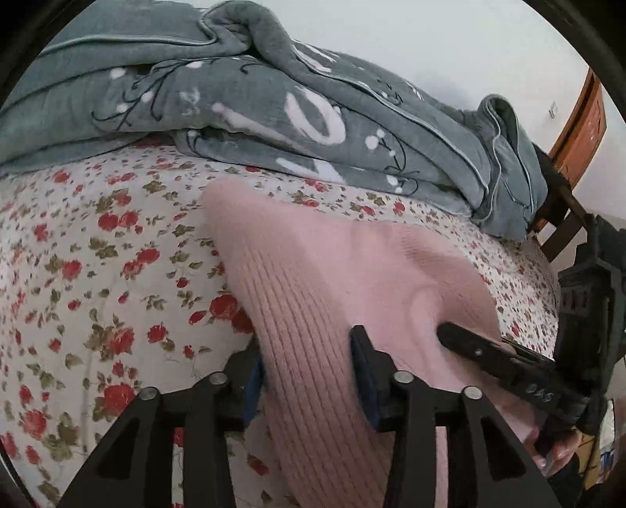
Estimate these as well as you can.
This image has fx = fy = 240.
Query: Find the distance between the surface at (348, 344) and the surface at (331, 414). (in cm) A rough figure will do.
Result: about 3cm
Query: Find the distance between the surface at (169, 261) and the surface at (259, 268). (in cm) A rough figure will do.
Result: about 9cm
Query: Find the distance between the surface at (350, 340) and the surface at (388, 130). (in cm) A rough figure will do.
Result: about 33cm
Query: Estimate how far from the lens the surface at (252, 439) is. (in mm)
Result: about 104mm
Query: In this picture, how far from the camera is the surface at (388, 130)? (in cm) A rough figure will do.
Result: about 30cm
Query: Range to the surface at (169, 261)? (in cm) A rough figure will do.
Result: about 16cm
